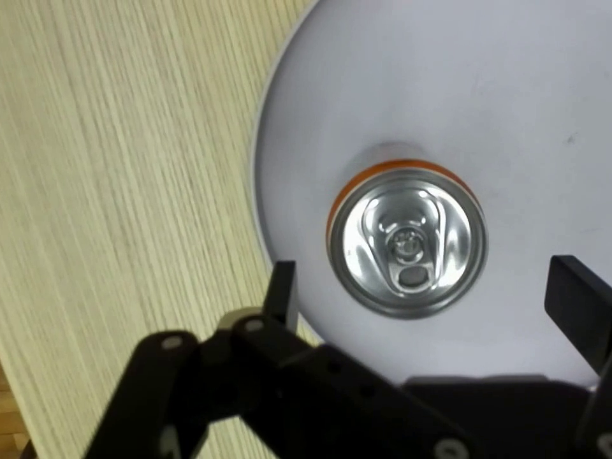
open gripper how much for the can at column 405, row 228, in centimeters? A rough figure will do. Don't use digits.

Six centimetres

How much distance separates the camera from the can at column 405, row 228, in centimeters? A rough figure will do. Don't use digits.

Sixteen centimetres

